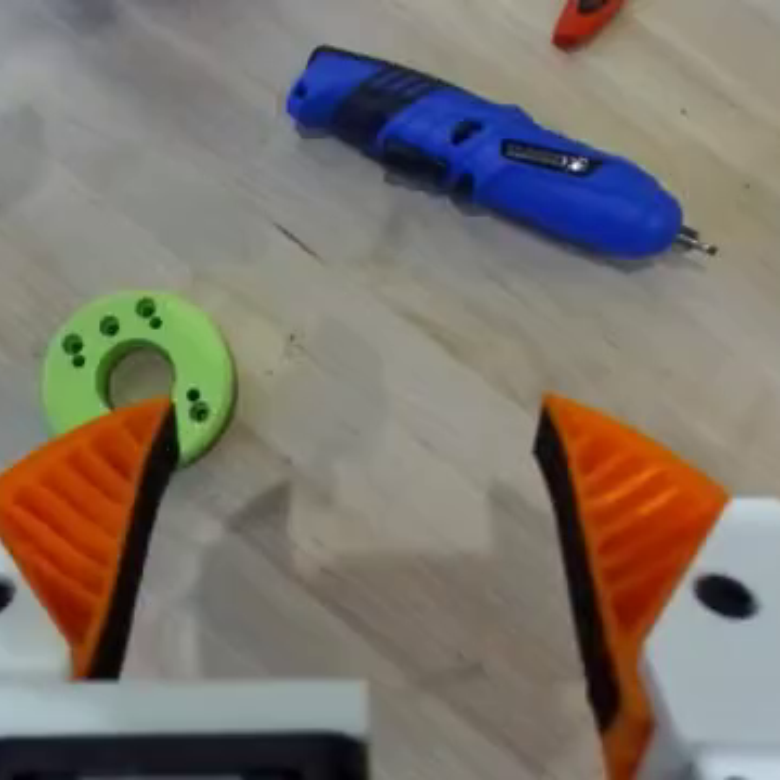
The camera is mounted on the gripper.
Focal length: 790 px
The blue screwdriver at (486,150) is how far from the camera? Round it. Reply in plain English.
It's 37 centimetres away.
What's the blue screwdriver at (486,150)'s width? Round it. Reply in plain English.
Somewhere near 5 centimetres.
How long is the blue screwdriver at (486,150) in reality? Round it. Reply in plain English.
Probably 20 centimetres.
